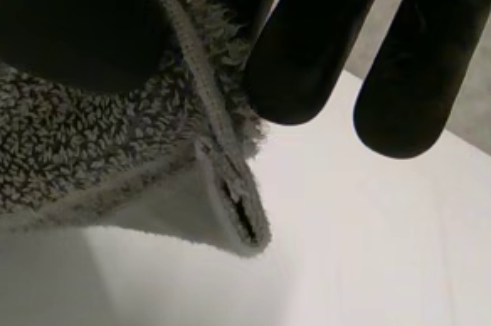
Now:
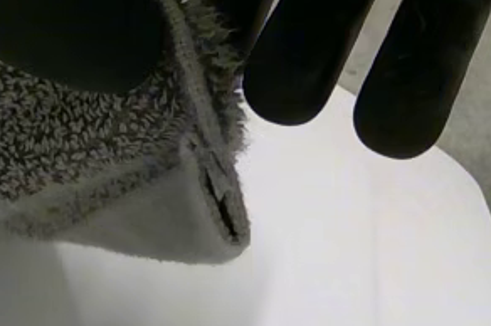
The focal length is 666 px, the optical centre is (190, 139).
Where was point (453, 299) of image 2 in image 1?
out of view
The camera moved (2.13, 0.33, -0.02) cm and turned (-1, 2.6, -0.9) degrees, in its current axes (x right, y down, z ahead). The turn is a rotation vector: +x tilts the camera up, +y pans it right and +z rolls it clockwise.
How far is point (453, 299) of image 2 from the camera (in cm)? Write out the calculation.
Match in image 1: out of view, so can't triangulate
Depth ≈ 39.6 cm
